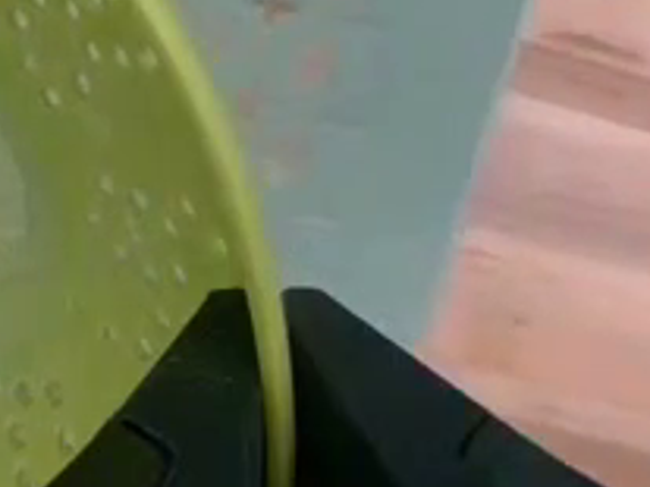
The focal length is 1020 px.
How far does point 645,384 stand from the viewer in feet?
1.165

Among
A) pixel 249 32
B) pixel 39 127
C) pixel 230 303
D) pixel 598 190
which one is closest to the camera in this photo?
pixel 230 303

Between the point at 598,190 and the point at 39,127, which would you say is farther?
the point at 598,190

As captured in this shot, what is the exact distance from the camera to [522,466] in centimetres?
7.1

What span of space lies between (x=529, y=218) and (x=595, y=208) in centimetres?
2.0

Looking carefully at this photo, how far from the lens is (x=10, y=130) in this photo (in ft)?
0.447

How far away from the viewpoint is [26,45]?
121 millimetres

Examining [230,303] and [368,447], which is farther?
[230,303]

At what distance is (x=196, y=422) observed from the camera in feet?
0.243

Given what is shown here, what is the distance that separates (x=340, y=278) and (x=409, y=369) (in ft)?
0.281

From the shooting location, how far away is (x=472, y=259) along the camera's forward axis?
0.336 metres

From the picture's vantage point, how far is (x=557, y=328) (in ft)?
1.136

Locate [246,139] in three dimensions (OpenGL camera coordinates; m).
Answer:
(-0.013, 0.017, -0.164)

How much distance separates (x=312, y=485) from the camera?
87 millimetres

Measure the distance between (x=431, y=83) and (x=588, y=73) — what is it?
0.169 m

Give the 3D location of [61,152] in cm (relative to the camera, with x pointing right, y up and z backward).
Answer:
(-3.5, 1.2, -13.2)

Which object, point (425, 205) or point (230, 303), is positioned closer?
point (230, 303)

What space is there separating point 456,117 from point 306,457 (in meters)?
0.088

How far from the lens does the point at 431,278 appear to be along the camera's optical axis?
6.80 inches

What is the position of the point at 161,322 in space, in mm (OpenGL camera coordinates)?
(-21, -10, -125)

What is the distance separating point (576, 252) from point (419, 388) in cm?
26.4

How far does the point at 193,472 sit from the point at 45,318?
0.277 ft

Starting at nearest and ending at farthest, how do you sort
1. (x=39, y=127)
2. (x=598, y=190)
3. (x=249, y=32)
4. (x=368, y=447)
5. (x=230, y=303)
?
1. (x=368, y=447)
2. (x=230, y=303)
3. (x=39, y=127)
4. (x=249, y=32)
5. (x=598, y=190)
